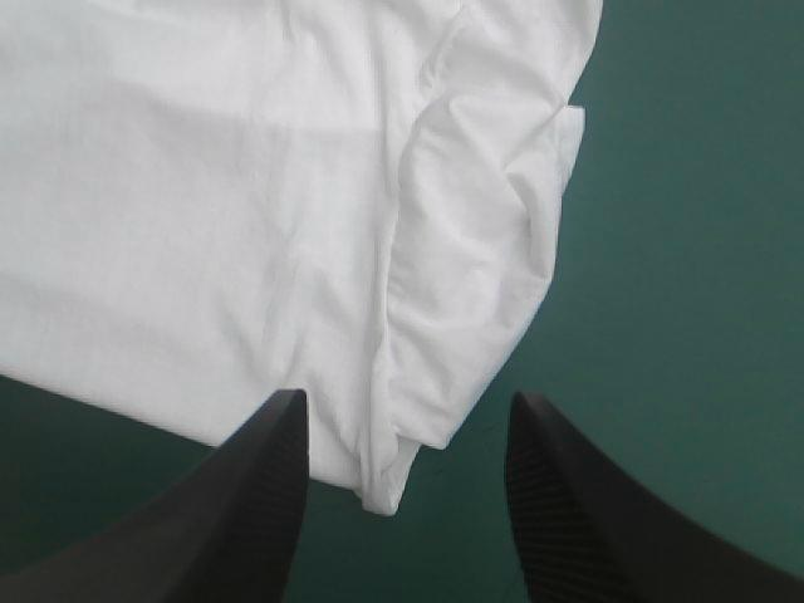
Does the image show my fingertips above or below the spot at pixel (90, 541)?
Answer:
above
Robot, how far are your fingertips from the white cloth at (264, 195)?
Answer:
9.1 inches
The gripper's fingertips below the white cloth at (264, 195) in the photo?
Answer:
yes
